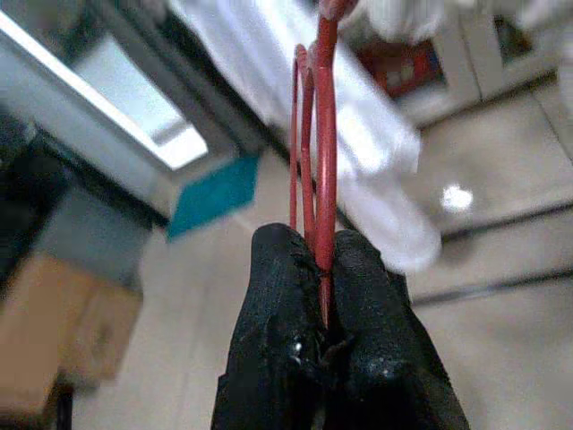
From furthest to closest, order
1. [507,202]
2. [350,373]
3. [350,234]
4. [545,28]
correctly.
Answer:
1. [507,202]
2. [545,28]
3. [350,234]
4. [350,373]

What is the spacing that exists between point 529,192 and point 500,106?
11.16 inches

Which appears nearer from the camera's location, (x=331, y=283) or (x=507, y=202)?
(x=331, y=283)

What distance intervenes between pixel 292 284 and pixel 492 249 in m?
0.88

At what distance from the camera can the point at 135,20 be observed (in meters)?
1.07

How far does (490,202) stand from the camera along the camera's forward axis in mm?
861

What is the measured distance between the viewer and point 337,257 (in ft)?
0.25

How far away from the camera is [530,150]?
0.87 meters

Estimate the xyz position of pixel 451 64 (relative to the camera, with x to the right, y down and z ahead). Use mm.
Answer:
(411, -367, 902)

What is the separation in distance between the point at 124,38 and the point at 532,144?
3.812 feet

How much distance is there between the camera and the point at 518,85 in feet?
3.17

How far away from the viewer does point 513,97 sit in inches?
38.21

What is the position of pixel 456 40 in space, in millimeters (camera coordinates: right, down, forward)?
(403, -405, 862)

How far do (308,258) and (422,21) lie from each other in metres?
0.52

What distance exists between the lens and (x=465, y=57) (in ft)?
2.85

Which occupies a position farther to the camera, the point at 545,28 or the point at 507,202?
the point at 507,202

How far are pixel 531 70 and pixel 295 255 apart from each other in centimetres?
107.1

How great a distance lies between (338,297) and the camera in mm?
67

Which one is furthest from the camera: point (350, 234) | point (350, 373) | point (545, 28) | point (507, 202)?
point (507, 202)

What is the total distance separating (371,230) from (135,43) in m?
0.99

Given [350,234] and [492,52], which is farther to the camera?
[492,52]

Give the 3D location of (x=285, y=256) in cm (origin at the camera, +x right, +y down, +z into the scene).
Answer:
(0.0, 0.9, 7.2)

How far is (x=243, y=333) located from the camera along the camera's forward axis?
0.06 m
